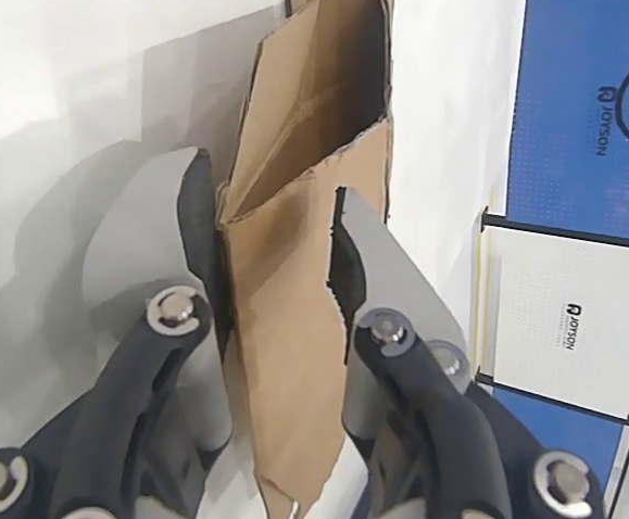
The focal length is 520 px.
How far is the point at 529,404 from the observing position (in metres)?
3.886

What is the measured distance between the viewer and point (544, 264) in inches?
134.23

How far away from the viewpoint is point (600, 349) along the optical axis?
11.675 ft

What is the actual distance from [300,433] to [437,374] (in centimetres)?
8.7

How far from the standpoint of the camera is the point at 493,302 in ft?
12.482

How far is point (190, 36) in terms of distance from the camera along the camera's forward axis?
0.121 metres

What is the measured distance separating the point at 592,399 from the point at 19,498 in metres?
4.350

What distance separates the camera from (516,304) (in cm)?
369.3

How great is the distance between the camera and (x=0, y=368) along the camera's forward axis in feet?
0.322

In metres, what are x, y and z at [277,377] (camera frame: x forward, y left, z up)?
(0.139, 0.010, -0.031)

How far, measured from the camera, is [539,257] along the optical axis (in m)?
3.409

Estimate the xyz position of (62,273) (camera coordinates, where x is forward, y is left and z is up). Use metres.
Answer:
(0.105, 0.052, -0.003)

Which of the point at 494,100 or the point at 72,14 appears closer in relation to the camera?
the point at 72,14

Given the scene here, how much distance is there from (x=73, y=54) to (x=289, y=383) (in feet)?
0.323

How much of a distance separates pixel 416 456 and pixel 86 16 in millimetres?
97

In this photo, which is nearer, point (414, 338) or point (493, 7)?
point (414, 338)

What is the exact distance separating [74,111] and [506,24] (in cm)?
47.4

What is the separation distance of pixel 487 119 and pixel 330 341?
0.374 m

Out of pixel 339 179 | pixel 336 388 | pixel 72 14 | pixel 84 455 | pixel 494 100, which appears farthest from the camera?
pixel 494 100

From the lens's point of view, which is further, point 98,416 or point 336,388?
point 336,388

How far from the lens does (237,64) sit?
5.52 inches

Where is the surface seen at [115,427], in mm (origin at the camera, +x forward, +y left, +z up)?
(74, 28, -24)

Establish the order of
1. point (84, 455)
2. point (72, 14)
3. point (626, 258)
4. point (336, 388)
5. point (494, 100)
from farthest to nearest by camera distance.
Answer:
point (626, 258)
point (494, 100)
point (336, 388)
point (72, 14)
point (84, 455)
